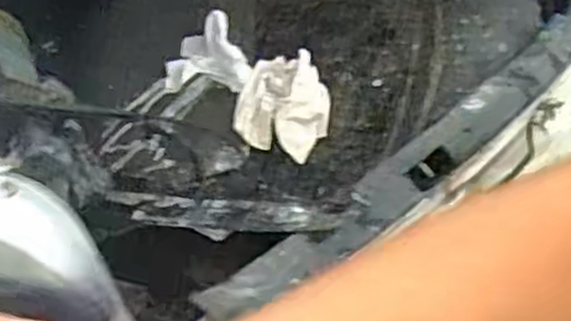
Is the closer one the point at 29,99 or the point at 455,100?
the point at 29,99

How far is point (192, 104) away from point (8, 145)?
0.930ft

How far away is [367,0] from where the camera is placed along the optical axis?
42.15 inches

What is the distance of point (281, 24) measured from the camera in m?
1.11

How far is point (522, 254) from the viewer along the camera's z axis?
0.35 meters

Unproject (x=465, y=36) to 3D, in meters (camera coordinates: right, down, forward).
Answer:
(0.213, -0.149, 0.998)

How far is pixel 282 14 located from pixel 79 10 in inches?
12.71

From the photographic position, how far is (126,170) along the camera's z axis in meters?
1.04

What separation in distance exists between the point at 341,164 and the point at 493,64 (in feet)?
0.70

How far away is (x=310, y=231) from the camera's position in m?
0.79

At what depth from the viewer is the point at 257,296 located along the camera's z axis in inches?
29.31

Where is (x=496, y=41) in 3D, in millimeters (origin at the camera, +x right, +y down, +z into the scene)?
(246, -141, 989)

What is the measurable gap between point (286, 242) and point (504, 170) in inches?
12.55

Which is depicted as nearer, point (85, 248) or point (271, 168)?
point (85, 248)

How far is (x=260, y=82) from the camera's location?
40.69 inches

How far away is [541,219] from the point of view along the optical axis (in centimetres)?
35.2

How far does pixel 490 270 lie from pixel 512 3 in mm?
729

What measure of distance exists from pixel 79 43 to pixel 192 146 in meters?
0.34

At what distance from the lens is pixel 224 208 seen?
0.89 metres

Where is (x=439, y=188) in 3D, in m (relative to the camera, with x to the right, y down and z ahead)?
(0.163, 0.030, 0.889)

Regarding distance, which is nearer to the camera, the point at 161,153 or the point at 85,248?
the point at 85,248

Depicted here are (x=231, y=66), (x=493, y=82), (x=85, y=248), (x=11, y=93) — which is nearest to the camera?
(x=85, y=248)

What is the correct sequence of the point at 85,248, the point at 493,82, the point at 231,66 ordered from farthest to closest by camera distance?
the point at 231,66 > the point at 493,82 > the point at 85,248
